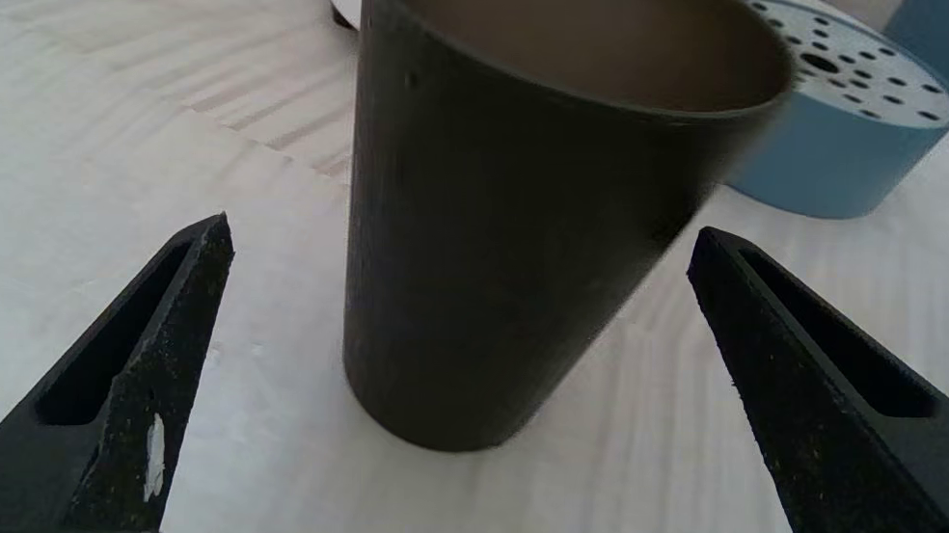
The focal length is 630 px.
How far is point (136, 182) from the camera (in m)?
0.235
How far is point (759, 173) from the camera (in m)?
0.280
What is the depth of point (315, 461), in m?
0.169
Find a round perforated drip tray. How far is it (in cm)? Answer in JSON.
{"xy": [861, 74], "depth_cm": 29.3}
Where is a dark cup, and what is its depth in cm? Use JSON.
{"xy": [579, 166], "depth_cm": 10.0}
